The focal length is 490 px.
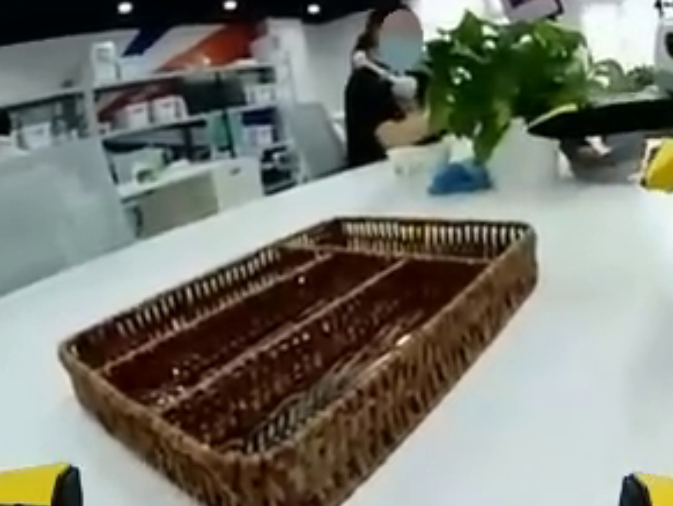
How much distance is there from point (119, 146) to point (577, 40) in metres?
3.94

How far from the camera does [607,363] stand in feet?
0.88

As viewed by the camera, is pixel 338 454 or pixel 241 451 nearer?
pixel 338 454

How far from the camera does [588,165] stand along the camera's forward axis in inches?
29.76

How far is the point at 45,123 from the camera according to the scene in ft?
11.82

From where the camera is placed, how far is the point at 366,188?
106.6 cm

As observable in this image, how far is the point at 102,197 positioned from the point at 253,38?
16.408ft

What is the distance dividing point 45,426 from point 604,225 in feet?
2.00

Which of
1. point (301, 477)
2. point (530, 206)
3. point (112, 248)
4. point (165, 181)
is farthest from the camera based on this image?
point (165, 181)

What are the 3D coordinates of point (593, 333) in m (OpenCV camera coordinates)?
(0.180, 0.058, 0.306)

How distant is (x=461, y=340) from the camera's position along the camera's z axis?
0.972ft

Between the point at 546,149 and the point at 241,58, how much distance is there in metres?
5.19

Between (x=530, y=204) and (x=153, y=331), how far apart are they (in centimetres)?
54.8

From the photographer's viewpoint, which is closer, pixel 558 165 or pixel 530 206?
pixel 530 206

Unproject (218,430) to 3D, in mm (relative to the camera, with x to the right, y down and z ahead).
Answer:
(-67, 100, 256)

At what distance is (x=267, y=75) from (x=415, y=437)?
528.1 centimetres

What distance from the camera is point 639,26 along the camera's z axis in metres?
3.60

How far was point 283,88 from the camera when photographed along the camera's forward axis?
514.7 cm

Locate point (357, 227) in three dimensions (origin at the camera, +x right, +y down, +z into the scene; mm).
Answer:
(23, -28, 545)

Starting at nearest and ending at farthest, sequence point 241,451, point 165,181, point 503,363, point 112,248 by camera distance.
1. point 241,451
2. point 503,363
3. point 112,248
4. point 165,181

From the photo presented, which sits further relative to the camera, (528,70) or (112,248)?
(112,248)

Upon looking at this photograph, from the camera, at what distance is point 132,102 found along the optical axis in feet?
13.16

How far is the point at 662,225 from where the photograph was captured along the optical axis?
0.47 metres
